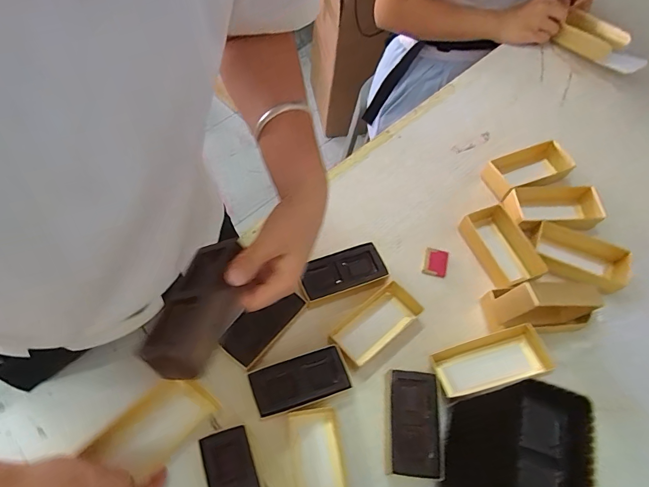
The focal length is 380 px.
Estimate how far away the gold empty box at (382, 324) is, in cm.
49.5
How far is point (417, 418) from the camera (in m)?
0.41
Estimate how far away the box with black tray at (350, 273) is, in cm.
50.9
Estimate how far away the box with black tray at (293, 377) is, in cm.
45.1
